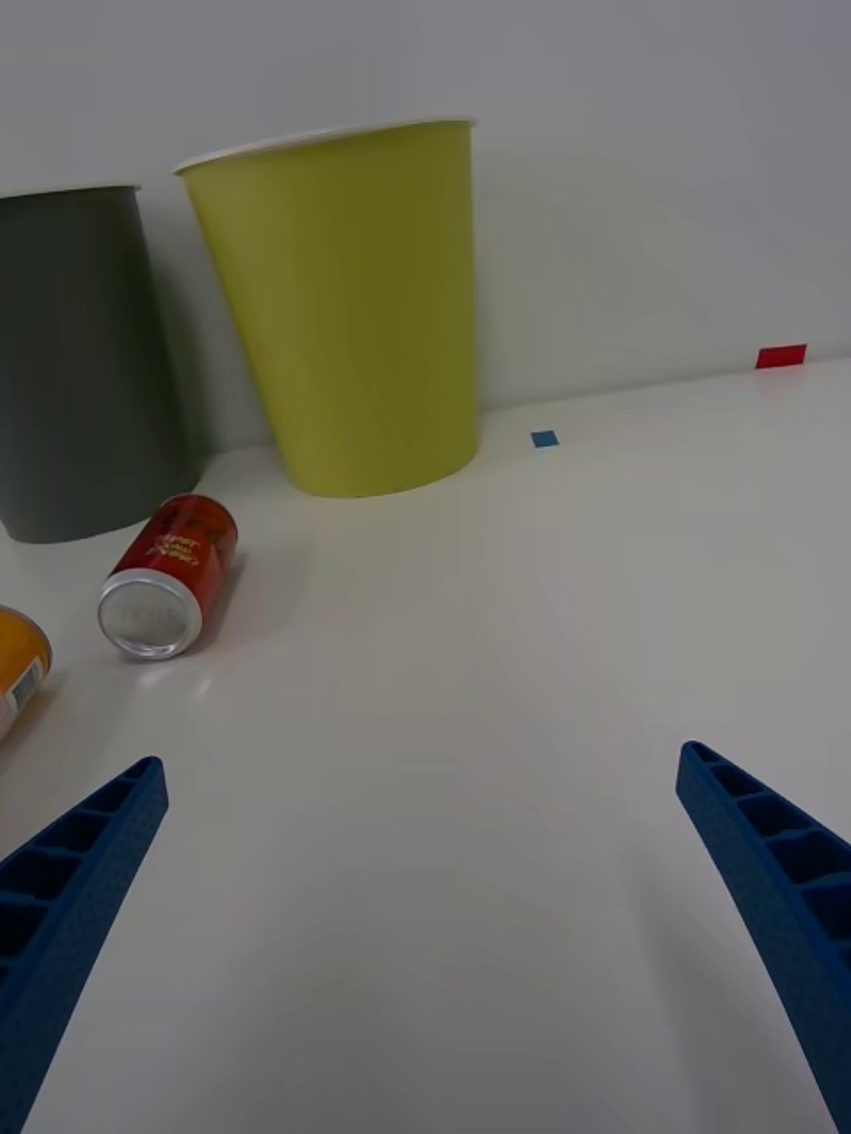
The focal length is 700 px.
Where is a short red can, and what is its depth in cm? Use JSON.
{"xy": [167, 574], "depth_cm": 33.6}
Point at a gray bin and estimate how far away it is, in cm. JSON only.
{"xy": [73, 390], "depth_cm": 47.8}
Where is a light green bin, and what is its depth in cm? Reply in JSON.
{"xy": [350, 319], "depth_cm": 44.6}
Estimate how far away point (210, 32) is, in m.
0.507
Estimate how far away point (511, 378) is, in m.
0.651
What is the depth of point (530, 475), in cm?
50.4
